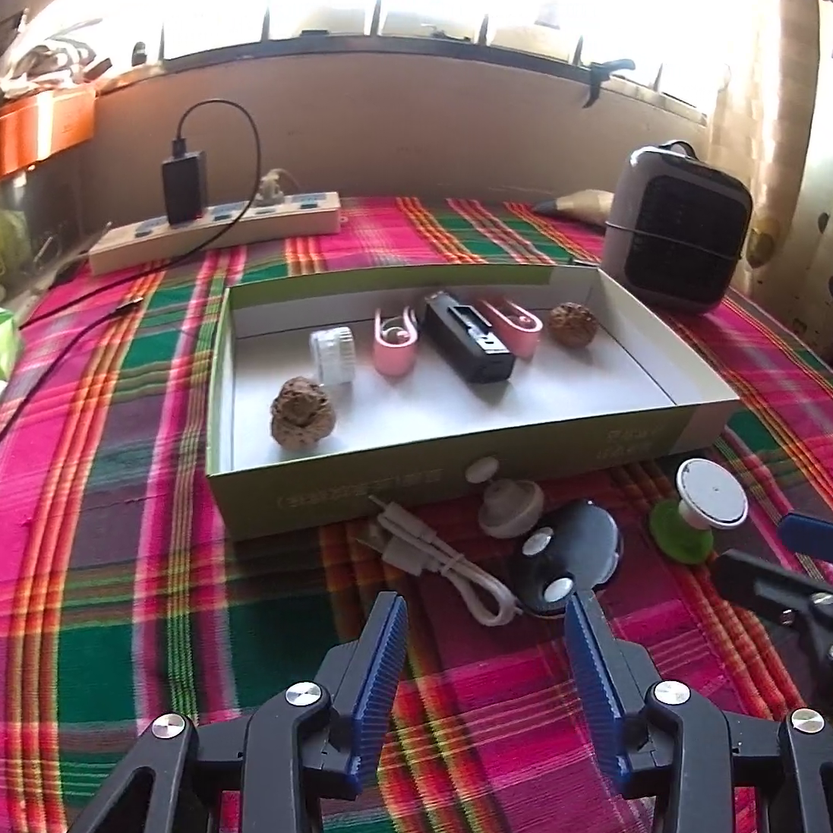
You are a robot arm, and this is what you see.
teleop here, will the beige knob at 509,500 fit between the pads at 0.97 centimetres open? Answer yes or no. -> no
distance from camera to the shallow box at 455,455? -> 16.2 centimetres
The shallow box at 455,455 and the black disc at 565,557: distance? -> 5.1 centimetres
